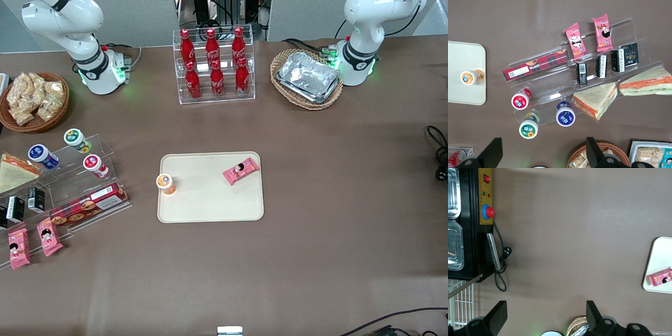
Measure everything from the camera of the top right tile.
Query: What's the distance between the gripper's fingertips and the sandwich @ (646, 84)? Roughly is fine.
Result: 37 centimeters
